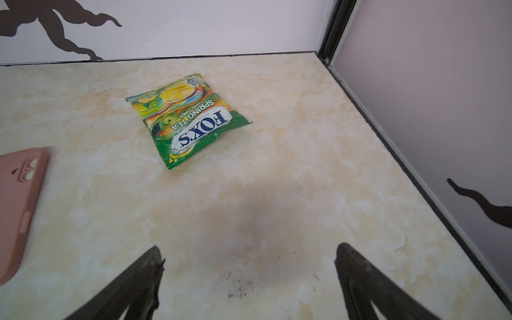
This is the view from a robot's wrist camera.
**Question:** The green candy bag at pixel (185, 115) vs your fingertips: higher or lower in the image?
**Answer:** higher

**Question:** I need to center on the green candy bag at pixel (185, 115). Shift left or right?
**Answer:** left

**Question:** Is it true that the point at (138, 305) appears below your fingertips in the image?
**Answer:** yes

